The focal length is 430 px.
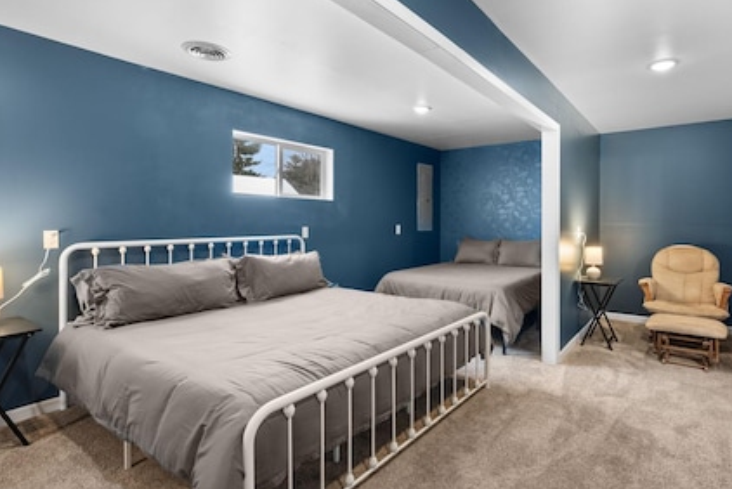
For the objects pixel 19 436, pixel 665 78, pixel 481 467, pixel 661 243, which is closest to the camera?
pixel 481 467

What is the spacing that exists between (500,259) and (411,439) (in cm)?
360

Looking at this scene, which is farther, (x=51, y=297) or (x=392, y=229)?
(x=392, y=229)

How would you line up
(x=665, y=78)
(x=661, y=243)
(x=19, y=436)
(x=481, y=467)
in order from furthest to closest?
(x=661, y=243) → (x=665, y=78) → (x=19, y=436) → (x=481, y=467)

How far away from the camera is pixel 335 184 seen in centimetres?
488

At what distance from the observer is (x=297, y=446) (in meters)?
1.80

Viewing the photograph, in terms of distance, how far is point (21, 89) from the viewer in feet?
9.35

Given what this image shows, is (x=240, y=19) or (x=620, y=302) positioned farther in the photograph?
(x=620, y=302)

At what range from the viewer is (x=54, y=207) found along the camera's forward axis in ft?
9.90

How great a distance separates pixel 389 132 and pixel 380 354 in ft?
12.4

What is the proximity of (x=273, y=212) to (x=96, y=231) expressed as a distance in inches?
59.0

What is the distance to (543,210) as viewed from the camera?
3.70 meters

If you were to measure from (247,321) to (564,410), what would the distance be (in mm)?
2128

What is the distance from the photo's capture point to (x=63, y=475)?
2337mm

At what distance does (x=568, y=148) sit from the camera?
3.86m

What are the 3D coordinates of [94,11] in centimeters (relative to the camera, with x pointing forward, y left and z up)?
(248, 147, 130)

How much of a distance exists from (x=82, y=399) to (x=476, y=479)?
2.04 metres

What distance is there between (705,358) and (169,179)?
4.71 meters

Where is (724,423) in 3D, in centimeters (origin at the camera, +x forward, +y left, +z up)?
(249, -223, -111)

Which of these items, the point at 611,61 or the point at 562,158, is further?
the point at 562,158

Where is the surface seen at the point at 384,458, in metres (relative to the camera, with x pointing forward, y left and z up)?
(2.25, -0.11, -1.09)

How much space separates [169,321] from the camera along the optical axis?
9.19ft

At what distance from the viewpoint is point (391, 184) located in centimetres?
562
